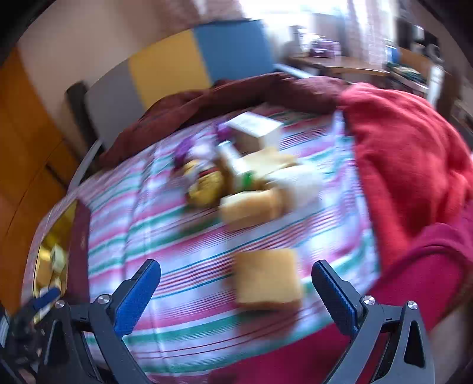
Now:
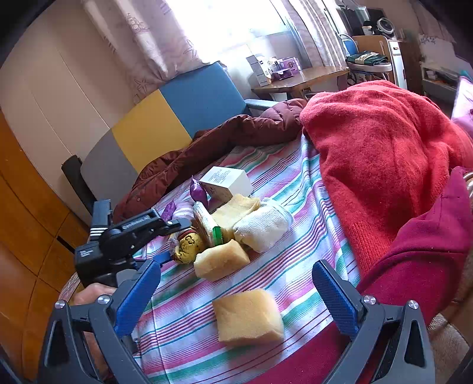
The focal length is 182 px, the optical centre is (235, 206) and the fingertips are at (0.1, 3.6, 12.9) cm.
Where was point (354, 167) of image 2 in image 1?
[389, 160]
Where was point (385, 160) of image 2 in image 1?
[417, 166]
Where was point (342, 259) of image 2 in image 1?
[366, 239]
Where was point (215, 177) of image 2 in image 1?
[245, 123]
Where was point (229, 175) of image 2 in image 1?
[262, 126]
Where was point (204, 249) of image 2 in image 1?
[226, 192]
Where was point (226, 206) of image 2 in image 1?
[258, 155]
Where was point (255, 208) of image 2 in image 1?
[290, 165]
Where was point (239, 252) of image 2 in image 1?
[274, 204]
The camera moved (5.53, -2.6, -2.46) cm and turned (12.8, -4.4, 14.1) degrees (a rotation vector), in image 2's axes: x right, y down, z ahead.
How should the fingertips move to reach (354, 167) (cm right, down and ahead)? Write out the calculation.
In image 1: (389, 160)
Lens distortion: too large to triangulate
Depth by eye ~ 21.5 cm
Right of the camera ~ 17.0 cm
Down from the camera ~ -5.6 cm
From the fingertips = (right, down, depth) - fingertips = (17.0, -5.6, 21.5) - (0.1, 3.6, 12.9) = (16.9, -9.2, 8.6) cm
Would closing now pinch that exact spot? no
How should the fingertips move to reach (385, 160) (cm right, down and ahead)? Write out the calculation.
In image 1: (417, 166)
Lens distortion: too large to triangulate
Depth by eye ~ 17.4 cm
Right of the camera ~ 19.9 cm
Down from the camera ~ -6.1 cm
From the fingertips = (right, down, depth) - fingertips = (19.9, -6.1, 17.4) - (0.1, 3.6, 12.9) = (19.8, -9.7, 4.5) cm
Would closing now pinch that exact spot? no
